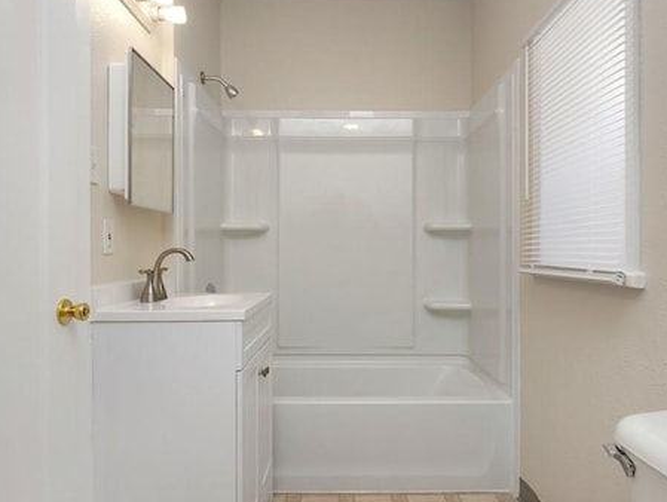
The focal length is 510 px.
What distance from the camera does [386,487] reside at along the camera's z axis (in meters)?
2.43

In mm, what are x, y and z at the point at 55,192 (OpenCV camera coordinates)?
(-731, -155, 1359)

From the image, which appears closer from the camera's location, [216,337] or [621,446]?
[621,446]

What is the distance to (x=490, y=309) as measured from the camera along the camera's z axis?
277 centimetres

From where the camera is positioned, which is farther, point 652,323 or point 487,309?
point 487,309

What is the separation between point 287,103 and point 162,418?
2.22 meters

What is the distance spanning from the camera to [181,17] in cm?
211

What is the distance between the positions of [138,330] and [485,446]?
170 cm

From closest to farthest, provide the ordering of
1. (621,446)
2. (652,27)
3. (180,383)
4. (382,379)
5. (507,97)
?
1. (621,446)
2. (652,27)
3. (180,383)
4. (507,97)
5. (382,379)

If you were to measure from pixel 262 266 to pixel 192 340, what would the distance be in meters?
1.69

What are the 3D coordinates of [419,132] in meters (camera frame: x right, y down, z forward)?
(0.55, -0.76, 3.27)

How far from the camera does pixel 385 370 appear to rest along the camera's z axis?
126 inches

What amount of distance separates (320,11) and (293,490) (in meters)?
2.78

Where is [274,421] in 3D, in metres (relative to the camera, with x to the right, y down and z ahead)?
(-0.28, 0.79, 2.41)

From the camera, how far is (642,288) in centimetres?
135

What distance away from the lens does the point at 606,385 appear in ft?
5.07

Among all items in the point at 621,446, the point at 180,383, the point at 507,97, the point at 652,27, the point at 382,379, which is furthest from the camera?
the point at 382,379

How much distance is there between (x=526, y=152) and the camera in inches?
89.0

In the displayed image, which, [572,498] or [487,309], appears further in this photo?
[487,309]

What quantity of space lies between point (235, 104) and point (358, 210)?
1.03 metres

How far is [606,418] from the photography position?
1.55 metres

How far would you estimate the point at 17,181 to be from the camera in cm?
120

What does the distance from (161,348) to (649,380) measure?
138 cm
